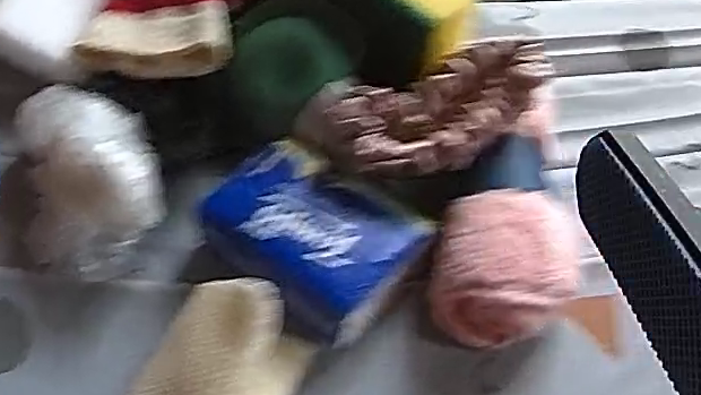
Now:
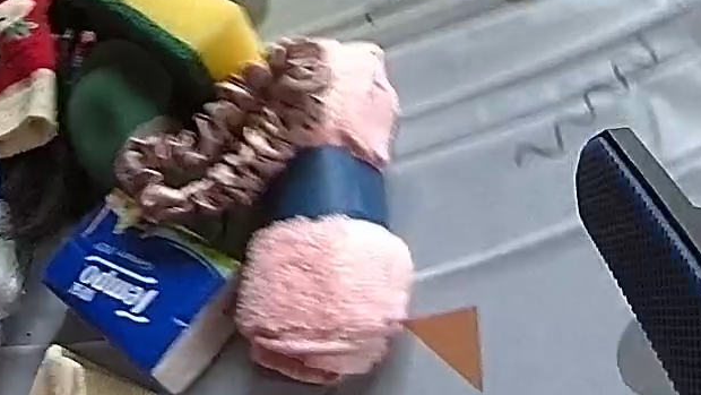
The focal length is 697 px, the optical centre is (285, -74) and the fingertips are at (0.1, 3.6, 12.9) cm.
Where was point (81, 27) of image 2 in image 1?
out of view
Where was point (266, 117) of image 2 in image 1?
[495, 95]
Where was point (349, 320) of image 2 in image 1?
[559, 279]
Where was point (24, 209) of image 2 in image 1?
[175, 137]
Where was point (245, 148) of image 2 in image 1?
[469, 118]
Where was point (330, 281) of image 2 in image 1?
[544, 244]
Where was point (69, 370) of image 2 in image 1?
[265, 305]
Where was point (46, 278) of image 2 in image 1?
[201, 212]
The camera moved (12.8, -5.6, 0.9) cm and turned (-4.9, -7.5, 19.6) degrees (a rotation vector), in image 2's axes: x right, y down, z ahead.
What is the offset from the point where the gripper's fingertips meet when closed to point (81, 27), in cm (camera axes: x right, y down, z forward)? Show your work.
Match in image 1: out of view, so can't triangulate
Estimated depth ≈ 33.0 cm
Right of the camera ≈ -10.0 cm
Down from the camera ≈ 5.0 cm
Offset = (right, down, depth) - fingertips = (-10.0, 5.0, 33.0) - (0.1, 3.6, 12.9) = (-10.1, 1.4, 20.1) cm
Is that point where the fingertips would close? no
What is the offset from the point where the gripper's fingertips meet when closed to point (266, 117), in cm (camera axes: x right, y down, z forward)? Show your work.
Match in image 1: (495, 95)
Lens distortion: large, but it mostly cancels out here
With the camera's turn undone = (495, 95) rotated by (4.9, 7.5, -19.6) degrees = (631, -57)
Shift in x = 631 - 266 = 365 px
Pixels from centre = 631 - 285 = 346 px
Depth = (focal length × move right - pixels from centre × move ahead) / shift = (697 × 12.8 - 346 × 0.9) / 365 = (8921.6 - 311.4) / 365 = 8610.2 / 365 = 23.6 cm
Right of the camera = (x - centre x) × depth / focal length = (266 - 285) × 23.6 / 697 = -0.6 cm
Down from the camera = (y - centre y) × depth / focal length = (117 - (-74)) × 23.6 / 697 = 6.5 cm
Offset = (right, down, depth) - fingertips = (-0.6, 6.5, 23.6) - (0.1, 3.6, 12.9) = (-0.7, 2.9, 10.7) cm
Is that point where the fingertips would close? no
